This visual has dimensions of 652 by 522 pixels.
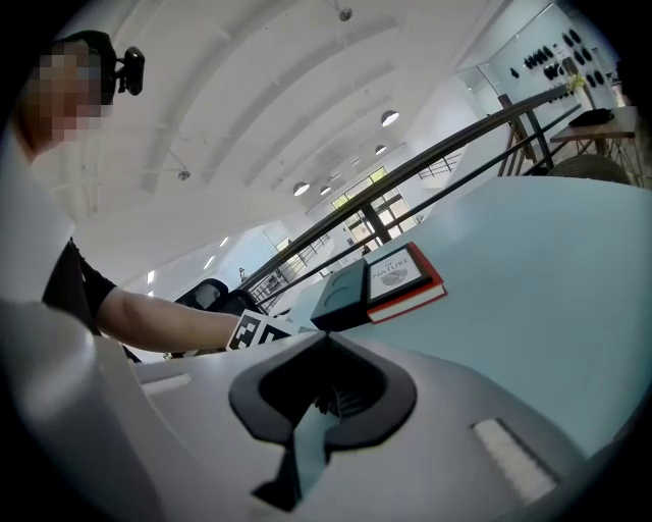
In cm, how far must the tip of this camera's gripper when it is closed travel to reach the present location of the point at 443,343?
22.1

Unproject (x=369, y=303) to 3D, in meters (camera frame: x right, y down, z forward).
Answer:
(0.091, 0.103, 0.329)

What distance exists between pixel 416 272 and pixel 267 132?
438.7cm

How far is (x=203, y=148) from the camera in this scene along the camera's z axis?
2176 mm

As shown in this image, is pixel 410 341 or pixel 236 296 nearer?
pixel 410 341

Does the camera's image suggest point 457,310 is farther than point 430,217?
No

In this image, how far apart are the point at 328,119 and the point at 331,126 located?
370mm

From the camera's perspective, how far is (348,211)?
804 mm

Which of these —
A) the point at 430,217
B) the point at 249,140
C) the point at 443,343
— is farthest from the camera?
the point at 249,140

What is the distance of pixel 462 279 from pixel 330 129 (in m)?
5.647

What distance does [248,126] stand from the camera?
249.0 centimetres

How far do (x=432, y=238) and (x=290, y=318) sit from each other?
0.673 m

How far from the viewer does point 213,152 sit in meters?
2.450

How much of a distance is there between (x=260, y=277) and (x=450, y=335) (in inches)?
47.48

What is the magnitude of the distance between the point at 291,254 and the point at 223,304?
0.518 m

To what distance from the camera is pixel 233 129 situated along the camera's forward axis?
91.91 inches

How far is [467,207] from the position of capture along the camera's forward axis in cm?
46.3

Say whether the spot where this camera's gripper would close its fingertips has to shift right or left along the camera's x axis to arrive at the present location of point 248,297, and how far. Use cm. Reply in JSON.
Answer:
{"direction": "left", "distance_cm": 49.6}

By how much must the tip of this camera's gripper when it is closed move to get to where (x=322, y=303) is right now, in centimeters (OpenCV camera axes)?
(-1.1, 7.9, 32.1)

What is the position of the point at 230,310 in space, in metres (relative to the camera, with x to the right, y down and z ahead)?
(-0.562, 0.307, 0.771)

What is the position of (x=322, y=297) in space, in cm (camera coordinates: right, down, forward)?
(-1.9, 12.4, 46.5)

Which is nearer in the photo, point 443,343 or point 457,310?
point 443,343

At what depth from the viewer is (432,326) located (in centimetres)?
22.9

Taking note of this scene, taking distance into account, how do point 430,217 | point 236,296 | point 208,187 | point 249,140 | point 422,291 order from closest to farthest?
point 422,291, point 430,217, point 236,296, point 249,140, point 208,187

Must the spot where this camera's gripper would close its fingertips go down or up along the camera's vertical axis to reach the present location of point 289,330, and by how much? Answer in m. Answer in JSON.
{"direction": "down", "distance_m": 0.053}

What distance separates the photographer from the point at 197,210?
120.05 inches

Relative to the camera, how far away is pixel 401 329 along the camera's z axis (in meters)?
0.270
